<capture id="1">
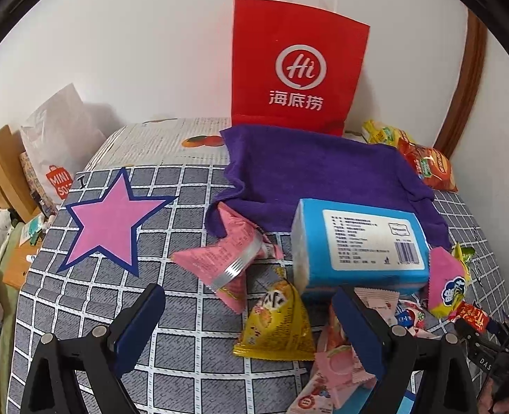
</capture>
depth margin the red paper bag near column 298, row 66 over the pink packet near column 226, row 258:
13.1 cm
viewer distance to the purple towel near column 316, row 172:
33.9 cm
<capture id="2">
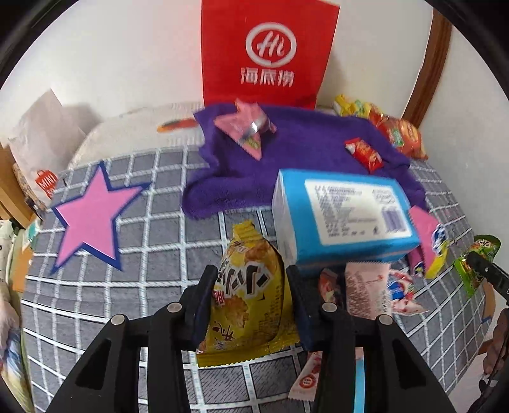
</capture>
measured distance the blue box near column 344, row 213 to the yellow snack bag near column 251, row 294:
11.5 cm
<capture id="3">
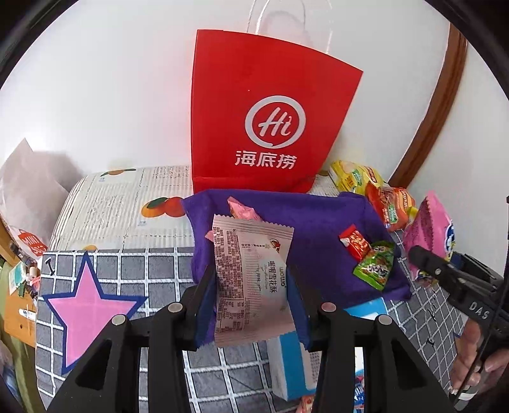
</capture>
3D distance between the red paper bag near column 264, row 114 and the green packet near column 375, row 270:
29.2 cm
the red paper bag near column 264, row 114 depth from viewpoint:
22.7 cm
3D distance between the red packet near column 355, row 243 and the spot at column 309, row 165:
15.6 cm
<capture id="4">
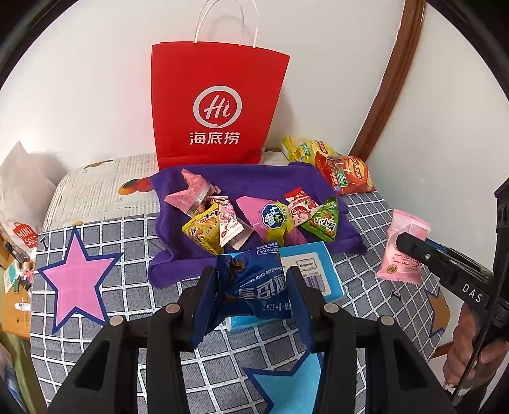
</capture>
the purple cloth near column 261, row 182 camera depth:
40.8 cm
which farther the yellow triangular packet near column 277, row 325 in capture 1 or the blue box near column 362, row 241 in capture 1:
The blue box
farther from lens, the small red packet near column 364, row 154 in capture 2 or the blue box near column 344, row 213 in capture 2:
The small red packet
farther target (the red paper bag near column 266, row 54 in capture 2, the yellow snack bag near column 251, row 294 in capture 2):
The red paper bag
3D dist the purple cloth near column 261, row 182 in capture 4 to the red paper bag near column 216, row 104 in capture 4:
18.4 cm
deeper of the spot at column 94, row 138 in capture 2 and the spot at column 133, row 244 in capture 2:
The spot at column 94, row 138 in capture 2
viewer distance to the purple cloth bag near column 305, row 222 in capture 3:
33.5 cm
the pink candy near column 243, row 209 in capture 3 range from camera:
26.0 cm
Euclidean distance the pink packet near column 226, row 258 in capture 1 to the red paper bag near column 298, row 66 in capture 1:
31.8 cm
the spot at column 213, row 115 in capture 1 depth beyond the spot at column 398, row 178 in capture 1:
12.2 cm
